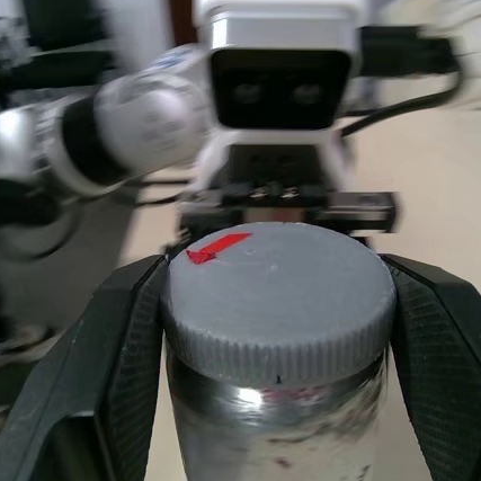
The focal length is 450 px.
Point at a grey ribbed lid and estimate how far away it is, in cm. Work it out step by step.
Pixel: (290, 309)
Endpoints: (165, 305), (393, 305)
Size in pixels = 393 − 165 = 228 px
Physical size ≈ 4.3 cm
Depth = focal length × physical size / size in pixels = 450 × 4.3 / 228 = 8.5 cm
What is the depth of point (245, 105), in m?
0.145
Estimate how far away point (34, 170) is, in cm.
28.0
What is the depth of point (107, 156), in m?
0.268
